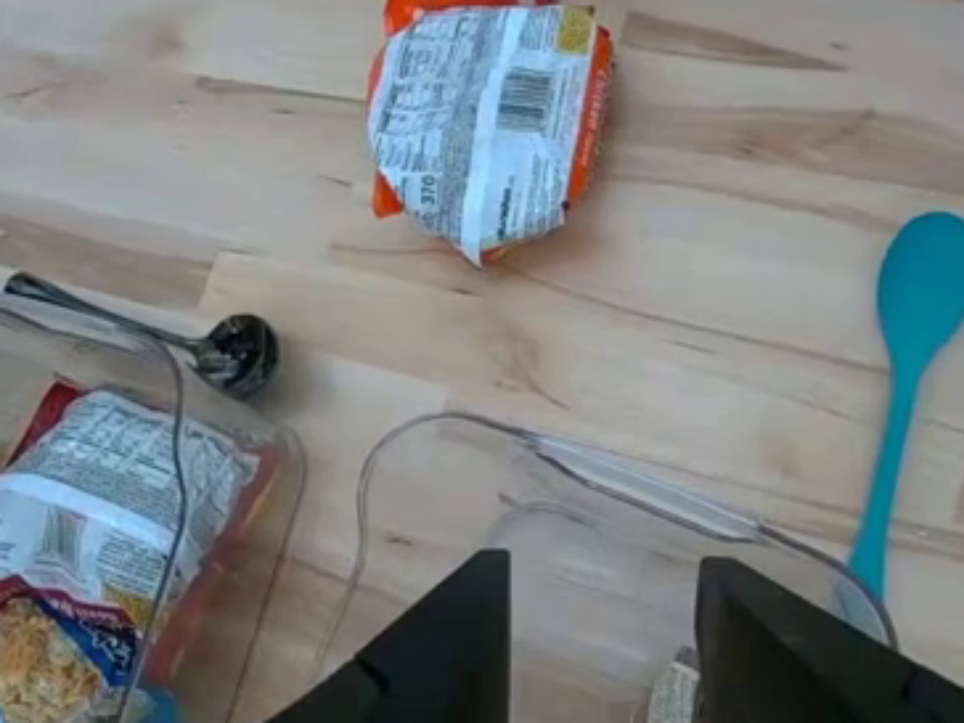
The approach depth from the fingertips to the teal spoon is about 243mm.
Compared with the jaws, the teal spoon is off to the right.
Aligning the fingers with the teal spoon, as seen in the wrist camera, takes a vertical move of 3mm up.
